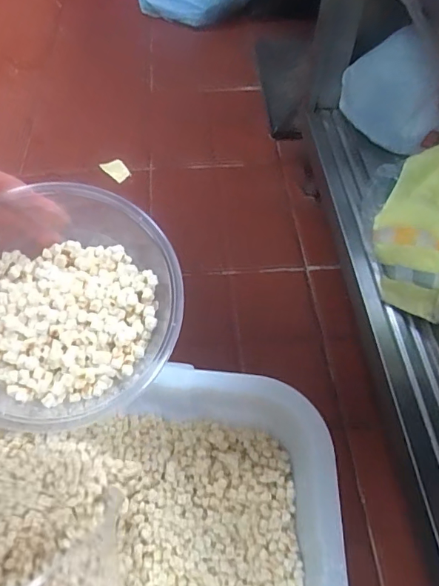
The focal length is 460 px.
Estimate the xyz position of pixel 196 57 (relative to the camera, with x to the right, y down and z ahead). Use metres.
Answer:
(-0.068, -0.693, 1.312)

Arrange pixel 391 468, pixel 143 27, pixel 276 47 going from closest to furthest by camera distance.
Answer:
1. pixel 391 468
2. pixel 276 47
3. pixel 143 27

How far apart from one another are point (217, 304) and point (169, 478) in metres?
0.466

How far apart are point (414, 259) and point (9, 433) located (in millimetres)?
479

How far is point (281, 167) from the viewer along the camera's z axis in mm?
1062

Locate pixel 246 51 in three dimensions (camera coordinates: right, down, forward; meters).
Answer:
(0.072, -0.656, 1.219)

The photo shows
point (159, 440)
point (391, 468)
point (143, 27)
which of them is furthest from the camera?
point (143, 27)

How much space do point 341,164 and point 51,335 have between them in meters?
0.659

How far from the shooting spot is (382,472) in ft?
2.317

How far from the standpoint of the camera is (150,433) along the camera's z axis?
482mm

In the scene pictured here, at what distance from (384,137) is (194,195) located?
0.426 metres

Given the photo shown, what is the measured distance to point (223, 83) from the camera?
117.9 cm

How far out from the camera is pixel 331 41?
987 millimetres

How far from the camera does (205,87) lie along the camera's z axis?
118.2 cm

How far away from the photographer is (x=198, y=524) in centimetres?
44.8

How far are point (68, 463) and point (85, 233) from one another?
21.9cm

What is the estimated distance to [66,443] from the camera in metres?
0.451

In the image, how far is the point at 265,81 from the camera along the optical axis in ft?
3.768

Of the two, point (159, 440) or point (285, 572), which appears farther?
point (159, 440)

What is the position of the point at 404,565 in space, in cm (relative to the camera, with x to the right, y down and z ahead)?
(24.1, 35.6, 64.9)

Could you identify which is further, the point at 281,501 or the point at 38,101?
the point at 38,101

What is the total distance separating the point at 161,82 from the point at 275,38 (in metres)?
0.337

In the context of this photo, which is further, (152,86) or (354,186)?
(152,86)
